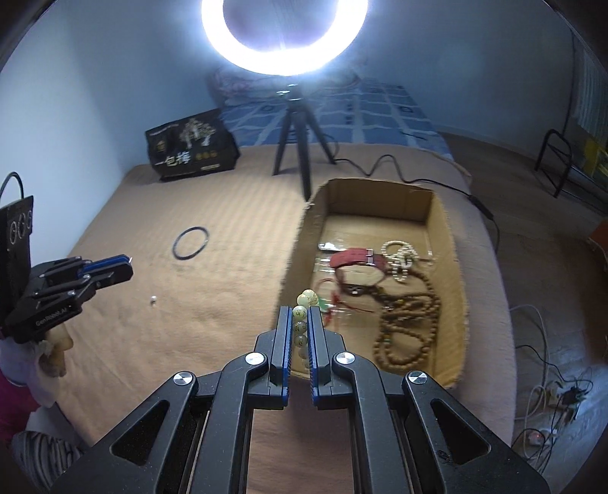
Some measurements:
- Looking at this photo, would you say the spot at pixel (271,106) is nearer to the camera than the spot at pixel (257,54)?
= No
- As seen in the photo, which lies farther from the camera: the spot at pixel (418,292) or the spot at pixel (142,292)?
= spot at pixel (142,292)
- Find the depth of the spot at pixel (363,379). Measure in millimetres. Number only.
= 68
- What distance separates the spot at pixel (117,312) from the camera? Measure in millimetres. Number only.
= 293
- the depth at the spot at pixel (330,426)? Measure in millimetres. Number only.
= 179
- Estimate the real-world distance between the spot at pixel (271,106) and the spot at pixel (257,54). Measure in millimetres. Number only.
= 702
